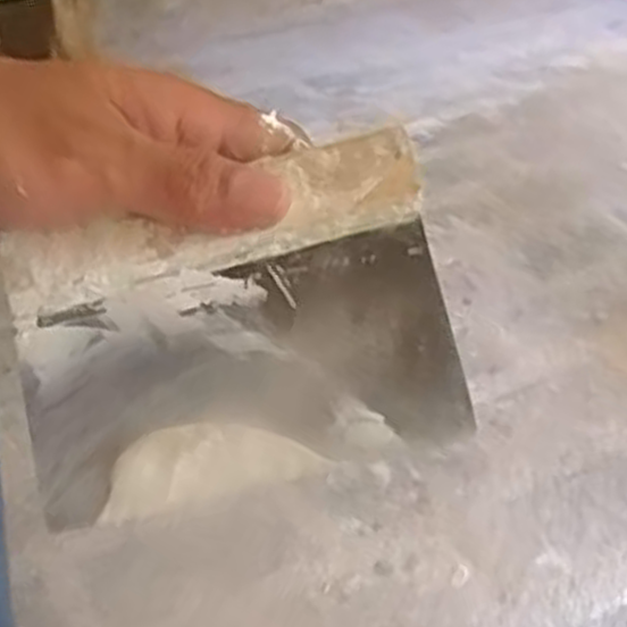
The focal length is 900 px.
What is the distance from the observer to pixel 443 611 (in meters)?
0.759

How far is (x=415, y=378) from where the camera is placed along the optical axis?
11.86 inches

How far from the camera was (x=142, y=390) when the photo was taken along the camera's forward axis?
0.305 metres

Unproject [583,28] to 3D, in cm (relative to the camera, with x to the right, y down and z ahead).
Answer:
(54.0, -56.4, 194.9)

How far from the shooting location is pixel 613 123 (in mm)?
1598

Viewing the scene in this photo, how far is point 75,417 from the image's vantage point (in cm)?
30.4

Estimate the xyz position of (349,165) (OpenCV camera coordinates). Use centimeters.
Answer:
(1.2, -4.9, 31.7)

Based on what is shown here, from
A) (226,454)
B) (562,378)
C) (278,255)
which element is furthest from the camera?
(562,378)

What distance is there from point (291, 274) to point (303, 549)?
54.3 centimetres

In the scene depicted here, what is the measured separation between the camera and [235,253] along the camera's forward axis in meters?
0.317

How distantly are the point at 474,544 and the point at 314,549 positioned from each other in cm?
14.9

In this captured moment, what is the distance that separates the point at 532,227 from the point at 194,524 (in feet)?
2.413

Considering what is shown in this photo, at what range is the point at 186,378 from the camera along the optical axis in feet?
1.002

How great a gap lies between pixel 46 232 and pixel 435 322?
138 mm

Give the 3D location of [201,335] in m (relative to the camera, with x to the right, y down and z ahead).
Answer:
(-0.039, 0.008, 0.310)

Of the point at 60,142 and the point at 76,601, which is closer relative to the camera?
the point at 60,142

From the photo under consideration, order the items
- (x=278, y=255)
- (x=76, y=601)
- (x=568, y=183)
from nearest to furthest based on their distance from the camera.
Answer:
(x=278, y=255), (x=76, y=601), (x=568, y=183)

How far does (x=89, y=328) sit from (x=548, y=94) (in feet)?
4.913

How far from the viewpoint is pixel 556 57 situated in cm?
178.5

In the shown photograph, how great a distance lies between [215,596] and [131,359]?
20.02 inches

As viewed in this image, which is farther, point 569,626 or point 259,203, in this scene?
point 569,626

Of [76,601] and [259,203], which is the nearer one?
[259,203]

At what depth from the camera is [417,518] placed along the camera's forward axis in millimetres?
846
